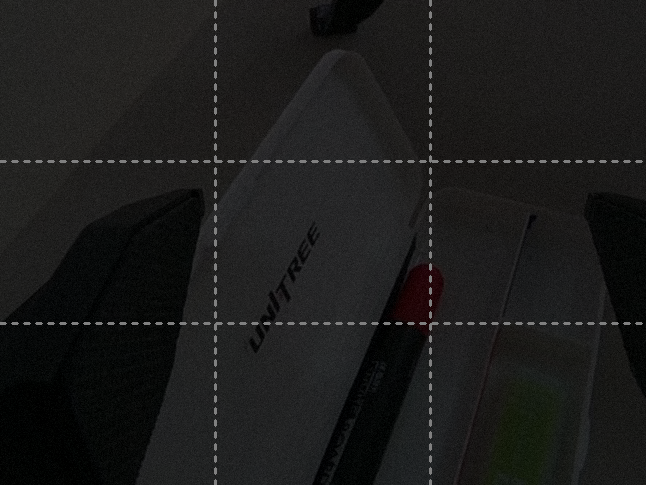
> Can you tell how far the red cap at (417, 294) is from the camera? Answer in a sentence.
I'd estimate 9.7 inches.
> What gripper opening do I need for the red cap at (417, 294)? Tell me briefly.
0.6 inches
